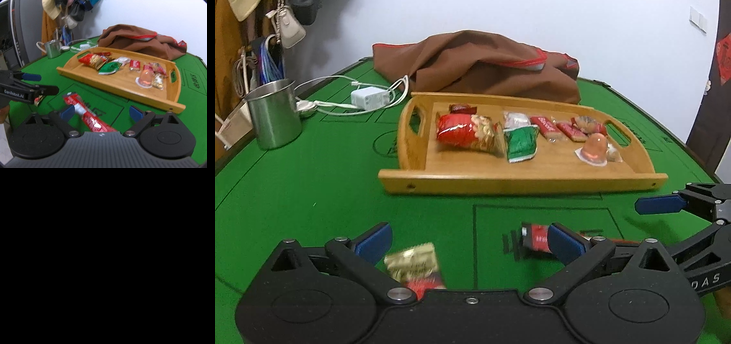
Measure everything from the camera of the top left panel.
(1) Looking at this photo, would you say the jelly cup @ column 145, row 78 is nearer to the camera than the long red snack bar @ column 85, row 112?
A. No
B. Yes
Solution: A. No
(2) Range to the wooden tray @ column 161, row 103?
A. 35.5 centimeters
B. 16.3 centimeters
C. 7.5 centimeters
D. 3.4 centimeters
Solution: B. 16.3 centimeters
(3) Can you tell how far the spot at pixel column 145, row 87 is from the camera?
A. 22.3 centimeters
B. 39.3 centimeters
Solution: A. 22.3 centimeters
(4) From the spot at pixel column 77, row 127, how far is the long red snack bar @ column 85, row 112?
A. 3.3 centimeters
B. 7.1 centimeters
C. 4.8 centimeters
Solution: A. 3.3 centimeters
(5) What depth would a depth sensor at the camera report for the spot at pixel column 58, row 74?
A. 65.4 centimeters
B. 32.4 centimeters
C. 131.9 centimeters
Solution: B. 32.4 centimeters
